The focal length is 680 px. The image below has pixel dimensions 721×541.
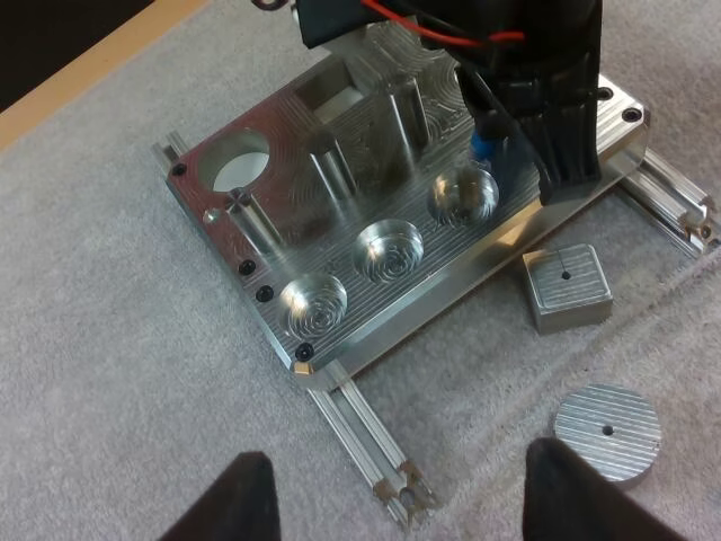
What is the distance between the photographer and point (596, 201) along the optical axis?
429mm

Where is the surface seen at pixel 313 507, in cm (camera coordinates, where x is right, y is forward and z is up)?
(-3.3, 38.3, -12.5)

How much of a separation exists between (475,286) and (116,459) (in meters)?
0.245

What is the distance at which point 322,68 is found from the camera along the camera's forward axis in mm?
458

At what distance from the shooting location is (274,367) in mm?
428

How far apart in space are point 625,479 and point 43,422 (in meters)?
0.356

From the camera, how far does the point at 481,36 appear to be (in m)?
0.265

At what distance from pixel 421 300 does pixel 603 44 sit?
24.7cm

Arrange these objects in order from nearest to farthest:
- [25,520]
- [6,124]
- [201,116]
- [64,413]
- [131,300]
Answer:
[25,520], [64,413], [131,300], [201,116], [6,124]

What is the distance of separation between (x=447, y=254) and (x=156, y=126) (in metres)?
0.300

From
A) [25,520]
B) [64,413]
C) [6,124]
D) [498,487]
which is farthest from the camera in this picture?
[6,124]

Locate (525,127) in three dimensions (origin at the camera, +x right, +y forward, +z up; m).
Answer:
(0.065, 0.294, 0.066)

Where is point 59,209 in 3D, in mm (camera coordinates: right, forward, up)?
(-244, 535, 57)

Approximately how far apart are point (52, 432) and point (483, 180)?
1.033ft

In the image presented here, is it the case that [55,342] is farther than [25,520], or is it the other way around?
[55,342]

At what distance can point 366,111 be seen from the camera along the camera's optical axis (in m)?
0.430

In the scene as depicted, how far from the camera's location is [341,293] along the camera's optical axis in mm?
376

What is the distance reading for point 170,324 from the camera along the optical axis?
46.1 cm

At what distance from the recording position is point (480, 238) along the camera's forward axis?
1.222 ft

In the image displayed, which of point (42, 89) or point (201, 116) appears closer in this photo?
point (201, 116)

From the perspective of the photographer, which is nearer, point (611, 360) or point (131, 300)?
point (611, 360)

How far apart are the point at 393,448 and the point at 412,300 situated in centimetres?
7.9

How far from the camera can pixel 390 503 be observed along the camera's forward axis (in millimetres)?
361
